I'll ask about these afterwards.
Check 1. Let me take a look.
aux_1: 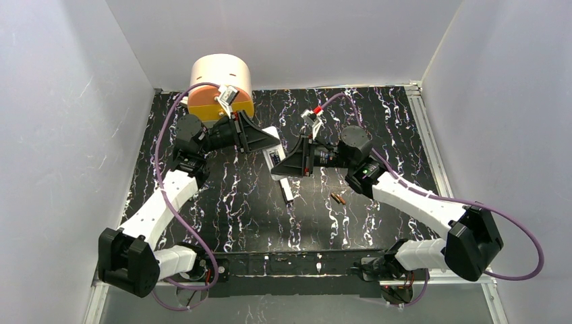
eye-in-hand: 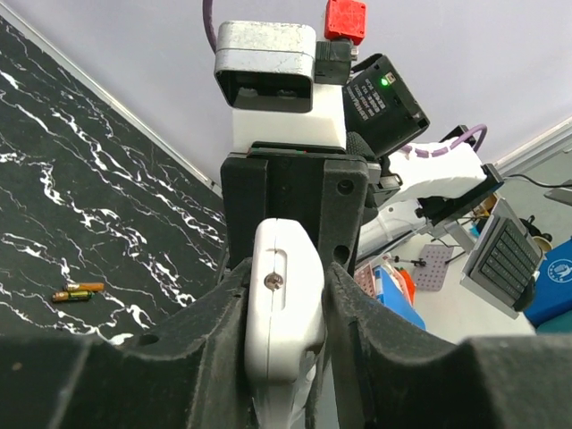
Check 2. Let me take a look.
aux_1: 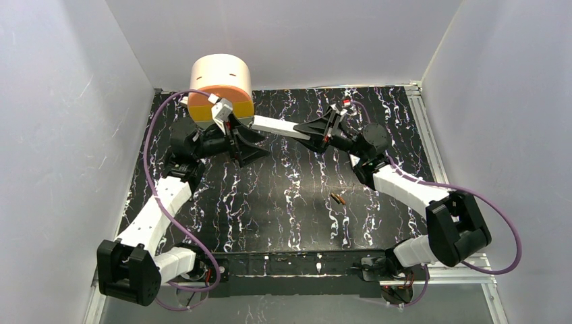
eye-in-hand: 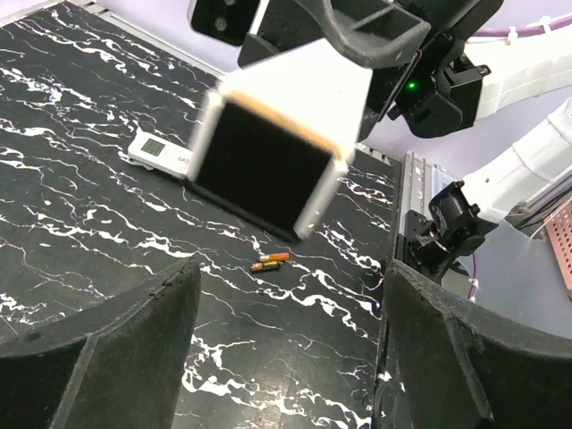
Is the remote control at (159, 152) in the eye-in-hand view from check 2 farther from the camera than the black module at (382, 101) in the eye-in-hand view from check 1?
Yep
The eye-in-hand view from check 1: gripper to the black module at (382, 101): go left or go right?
right
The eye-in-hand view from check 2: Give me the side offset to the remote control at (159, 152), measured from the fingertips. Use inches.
left by 7.5
